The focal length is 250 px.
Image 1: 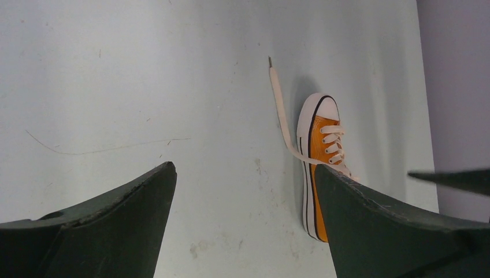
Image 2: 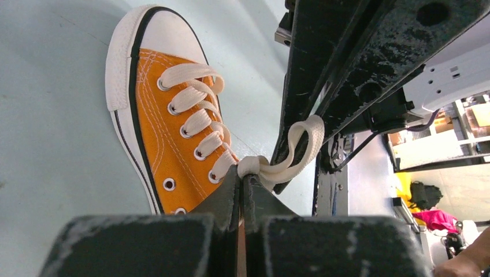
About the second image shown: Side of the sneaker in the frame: left.
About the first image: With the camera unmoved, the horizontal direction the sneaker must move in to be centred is left.
